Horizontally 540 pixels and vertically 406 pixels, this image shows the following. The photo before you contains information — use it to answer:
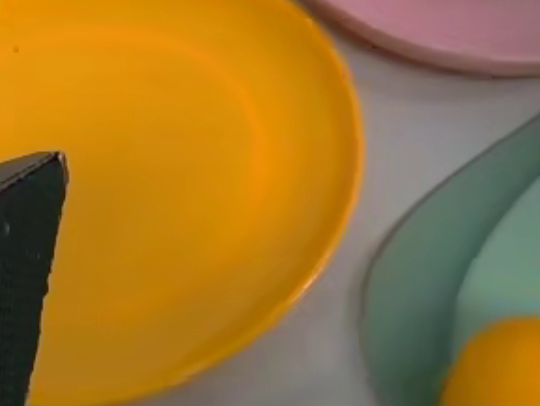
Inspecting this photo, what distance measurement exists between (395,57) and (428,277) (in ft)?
0.322

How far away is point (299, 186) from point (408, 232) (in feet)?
0.125

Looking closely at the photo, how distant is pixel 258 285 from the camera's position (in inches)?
8.94

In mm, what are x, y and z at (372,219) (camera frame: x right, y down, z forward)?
(34, 5, 247)

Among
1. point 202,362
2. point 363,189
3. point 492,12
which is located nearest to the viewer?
point 202,362

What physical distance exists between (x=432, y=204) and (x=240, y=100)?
79 mm

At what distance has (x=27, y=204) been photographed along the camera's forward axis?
87 millimetres

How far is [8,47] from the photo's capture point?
0.282 m

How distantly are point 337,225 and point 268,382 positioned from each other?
50 mm

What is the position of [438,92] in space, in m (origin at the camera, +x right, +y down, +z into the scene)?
(0.064, -0.042, 0.279)

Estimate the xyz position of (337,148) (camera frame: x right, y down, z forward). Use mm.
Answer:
(23, -19, 250)

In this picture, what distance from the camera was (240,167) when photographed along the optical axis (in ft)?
0.834

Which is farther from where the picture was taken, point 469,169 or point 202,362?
point 469,169

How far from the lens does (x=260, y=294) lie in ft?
0.740

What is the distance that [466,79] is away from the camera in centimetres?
28.4

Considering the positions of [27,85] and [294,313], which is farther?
[27,85]

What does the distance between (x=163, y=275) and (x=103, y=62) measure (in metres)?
0.097

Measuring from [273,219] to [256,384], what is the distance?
52 millimetres

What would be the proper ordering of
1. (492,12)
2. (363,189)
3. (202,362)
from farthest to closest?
(492,12) > (363,189) > (202,362)

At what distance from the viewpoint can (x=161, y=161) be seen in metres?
0.257

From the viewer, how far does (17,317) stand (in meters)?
0.084

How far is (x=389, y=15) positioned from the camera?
299 mm

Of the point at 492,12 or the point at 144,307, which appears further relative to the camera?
the point at 492,12
